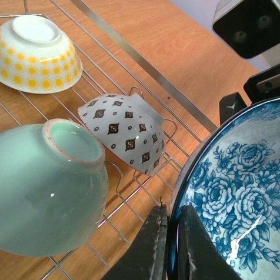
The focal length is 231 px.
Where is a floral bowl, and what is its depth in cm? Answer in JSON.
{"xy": [279, 198], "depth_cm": 14.9}
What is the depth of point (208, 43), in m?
0.69
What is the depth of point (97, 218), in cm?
19.6
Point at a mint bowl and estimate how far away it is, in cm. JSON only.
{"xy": [40, 189], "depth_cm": 15.5}
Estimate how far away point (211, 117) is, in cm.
48.2
